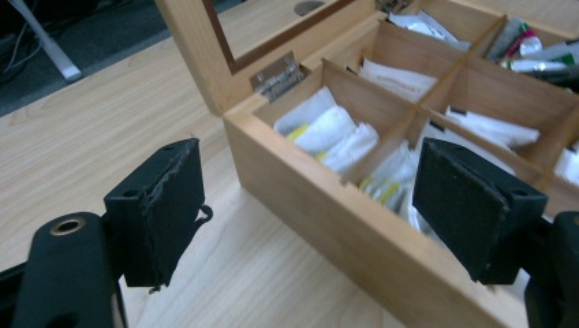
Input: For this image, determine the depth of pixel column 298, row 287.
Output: Estimated at 18.3 centimetres.
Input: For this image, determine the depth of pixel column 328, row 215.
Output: Estimated at 15.1 centimetres.
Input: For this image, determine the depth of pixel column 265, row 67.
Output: Estimated at 18.3 centimetres.
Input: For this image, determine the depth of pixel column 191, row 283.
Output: Estimated at 18.5 centimetres.
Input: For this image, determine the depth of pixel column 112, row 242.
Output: Estimated at 6.3 centimetres.
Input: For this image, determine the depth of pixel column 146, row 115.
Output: Estimated at 27.7 centimetres.
